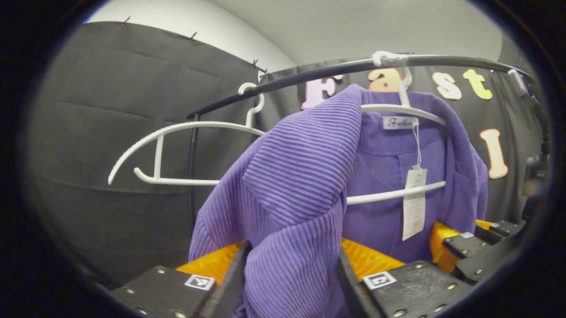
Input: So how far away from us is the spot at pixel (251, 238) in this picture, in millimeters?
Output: 126 millimeters
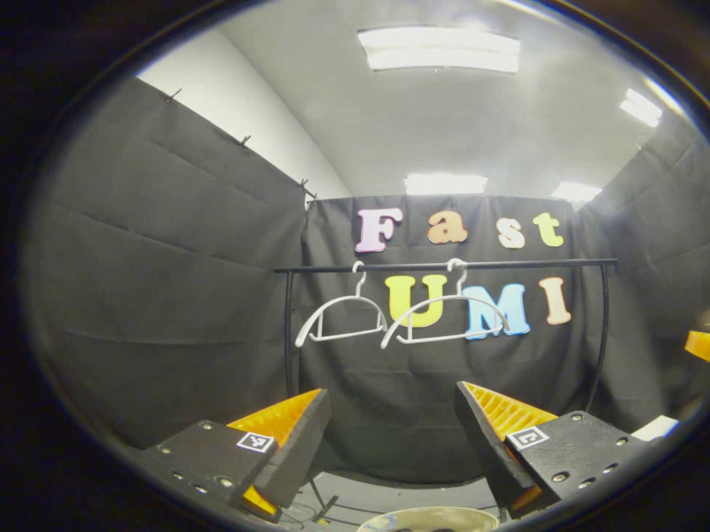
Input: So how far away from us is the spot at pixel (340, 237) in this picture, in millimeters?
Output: 1439 millimeters
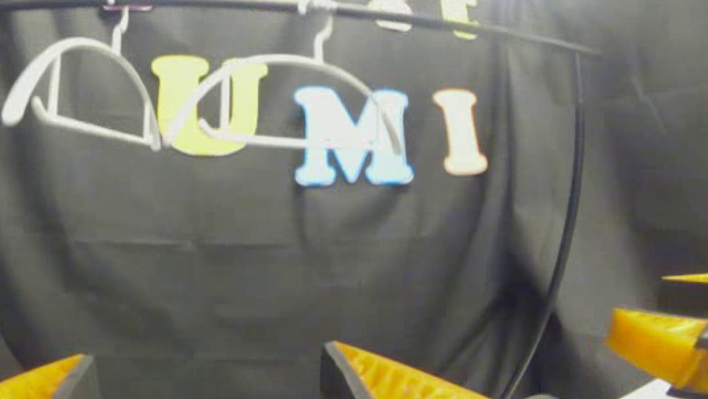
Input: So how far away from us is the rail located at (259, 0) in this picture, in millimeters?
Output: 422 millimeters
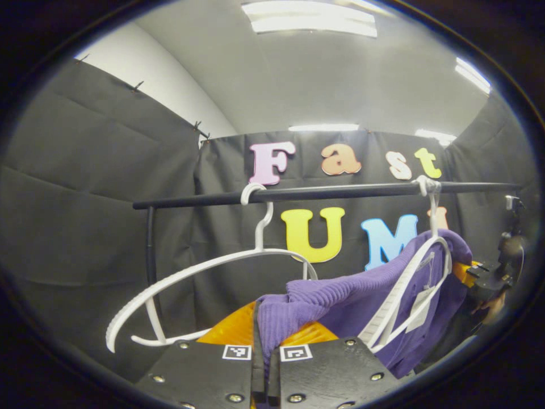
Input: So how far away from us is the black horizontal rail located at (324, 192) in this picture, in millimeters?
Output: 201 millimeters
